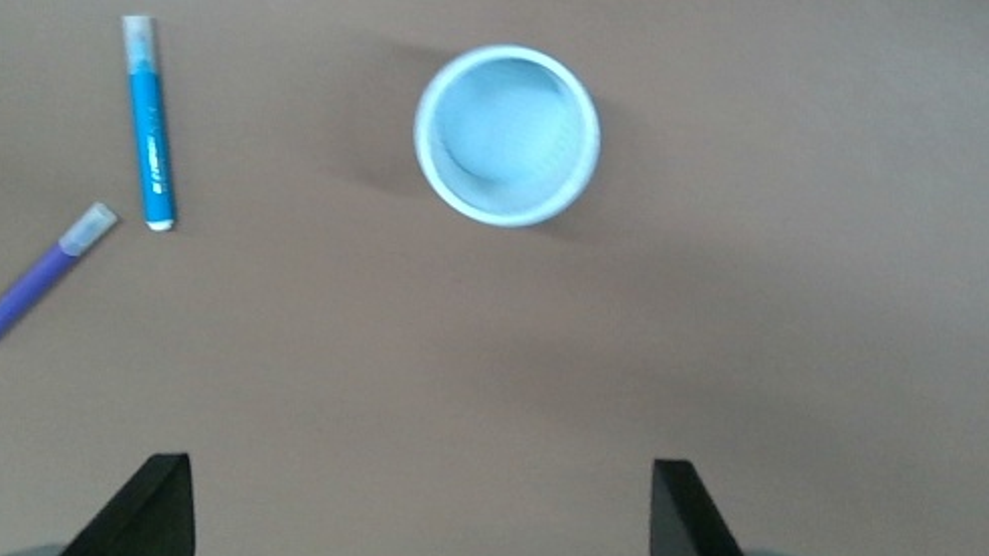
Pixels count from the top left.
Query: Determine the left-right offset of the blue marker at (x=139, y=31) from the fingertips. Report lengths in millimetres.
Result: 194 mm left
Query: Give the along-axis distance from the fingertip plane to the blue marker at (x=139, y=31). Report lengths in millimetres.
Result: roughly 326 mm
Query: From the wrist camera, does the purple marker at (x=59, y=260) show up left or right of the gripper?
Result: left
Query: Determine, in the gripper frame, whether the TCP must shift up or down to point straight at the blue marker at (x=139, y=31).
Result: up
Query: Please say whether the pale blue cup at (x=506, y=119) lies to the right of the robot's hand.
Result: yes
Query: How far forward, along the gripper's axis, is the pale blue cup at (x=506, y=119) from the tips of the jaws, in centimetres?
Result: roughly 32.9 cm
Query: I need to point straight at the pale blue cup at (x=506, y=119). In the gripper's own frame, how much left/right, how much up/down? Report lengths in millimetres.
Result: 29 mm right, then 68 mm up
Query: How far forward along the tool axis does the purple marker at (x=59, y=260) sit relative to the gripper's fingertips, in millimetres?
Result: roughly 333 mm
